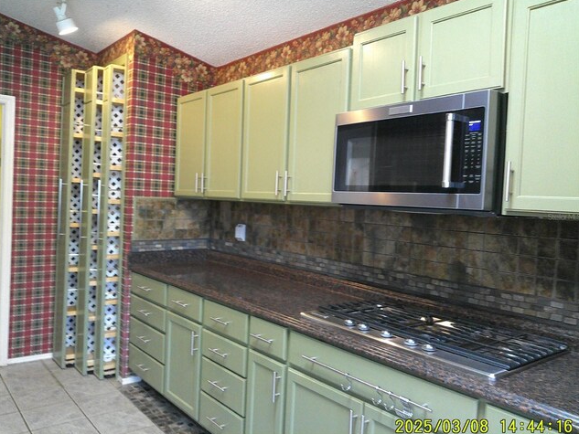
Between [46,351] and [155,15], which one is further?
[46,351]

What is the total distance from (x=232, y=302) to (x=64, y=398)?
1.55m

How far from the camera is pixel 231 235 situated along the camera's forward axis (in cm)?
348

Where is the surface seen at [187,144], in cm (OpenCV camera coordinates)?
(-71, -50, 332)

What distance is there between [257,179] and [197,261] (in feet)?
3.72

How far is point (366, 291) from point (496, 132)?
1.10 metres

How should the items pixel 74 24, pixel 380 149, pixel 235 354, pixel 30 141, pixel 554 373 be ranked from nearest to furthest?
pixel 554 373 → pixel 380 149 → pixel 235 354 → pixel 74 24 → pixel 30 141

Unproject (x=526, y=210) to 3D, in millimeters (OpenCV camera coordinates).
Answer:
(759, -21, 1529)

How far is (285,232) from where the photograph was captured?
302 centimetres

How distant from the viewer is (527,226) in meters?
1.84

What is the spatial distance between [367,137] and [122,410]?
2.19 meters

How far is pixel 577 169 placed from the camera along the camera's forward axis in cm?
141

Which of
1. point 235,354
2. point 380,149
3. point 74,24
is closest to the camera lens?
point 380,149

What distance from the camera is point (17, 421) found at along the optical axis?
271cm

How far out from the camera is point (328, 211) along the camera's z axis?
2.73m

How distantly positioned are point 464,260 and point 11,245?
314 cm

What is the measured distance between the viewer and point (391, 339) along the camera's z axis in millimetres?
1653

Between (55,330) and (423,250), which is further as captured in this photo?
(55,330)

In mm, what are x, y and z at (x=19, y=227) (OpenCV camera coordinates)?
(-1989, 74, 3519)

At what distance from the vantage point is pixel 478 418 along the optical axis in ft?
4.34

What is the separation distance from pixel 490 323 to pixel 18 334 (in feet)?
10.9

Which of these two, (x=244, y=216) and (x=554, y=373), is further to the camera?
(x=244, y=216)

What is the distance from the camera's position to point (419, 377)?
4.81 ft
